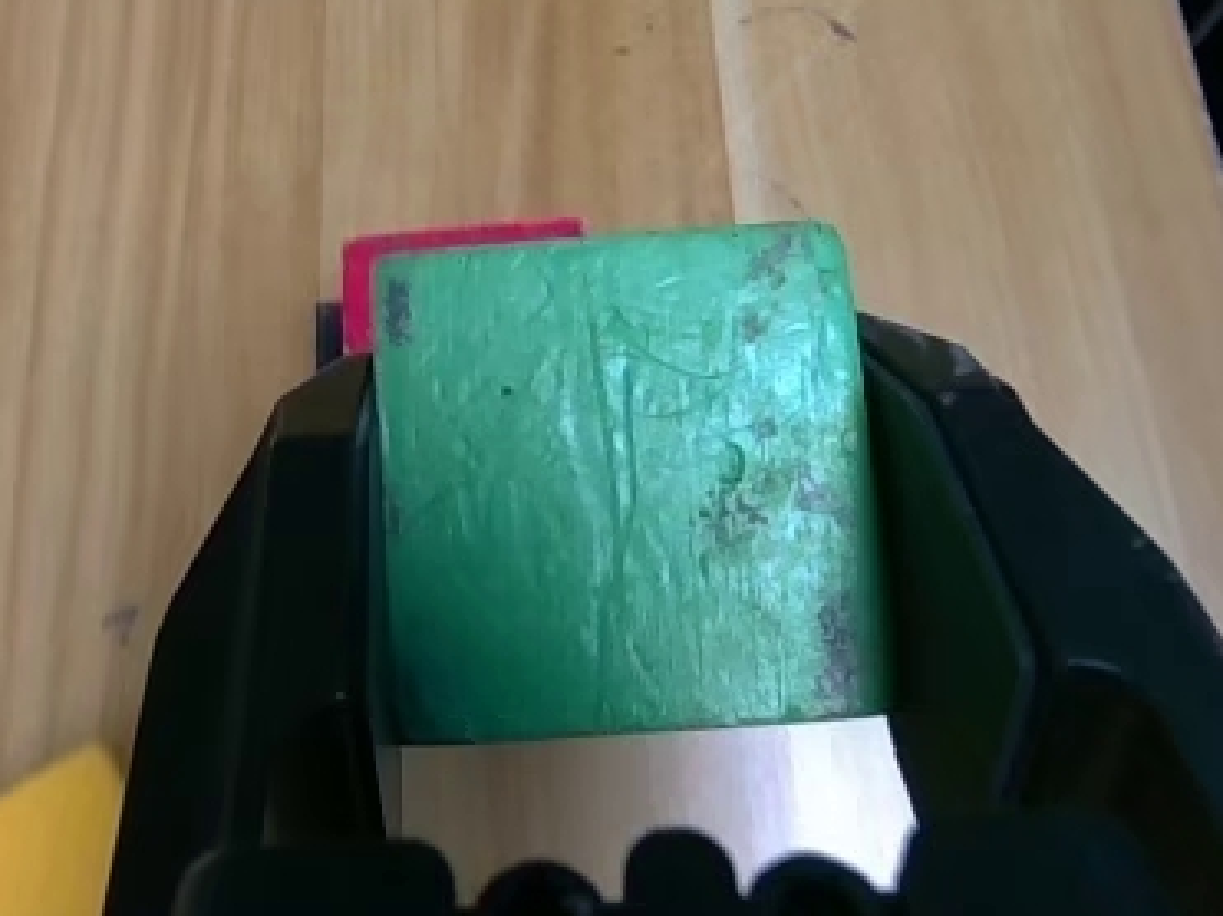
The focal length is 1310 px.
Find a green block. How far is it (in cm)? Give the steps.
Pixel: (627, 479)
Edges: (607, 237), (643, 730)
Apparent size = sqrt((643 - 607)**2 + (730 - 237)**2) = 494 px
Physical size ~ 3.9 cm
Distance from the camera = focal length * physical size / apparent size = 1310 * 3.9 / 494 = 10.3 cm
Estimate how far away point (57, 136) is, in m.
0.270
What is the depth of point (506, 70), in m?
0.265
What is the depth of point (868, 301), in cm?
23.9
